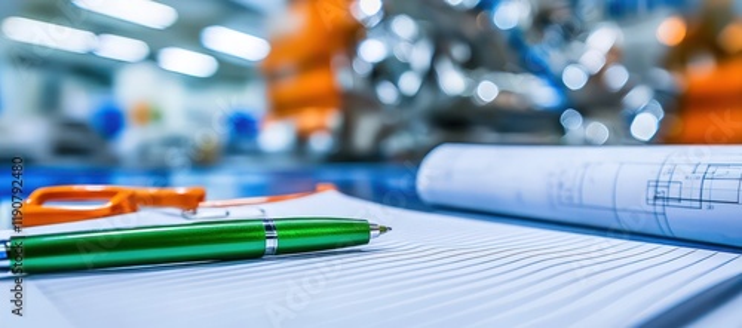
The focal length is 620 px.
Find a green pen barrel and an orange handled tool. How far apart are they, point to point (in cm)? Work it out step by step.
Green pen barrel: at (181, 242), depth: about 19.6 cm
Orange handled tool: at (128, 202), depth: about 28.7 cm
Gap in the image plane: about 5.3 cm
Depth gap = 28.7 - 19.6 = 9.1 cm
Distance = sqrt(gap in the image plane^2 + depth gap^2) = sqrt(5.3^2 + 9.1^2) = 10.5 cm
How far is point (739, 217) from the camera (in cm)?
21.9
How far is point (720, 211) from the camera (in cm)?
22.4
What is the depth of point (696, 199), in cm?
23.2
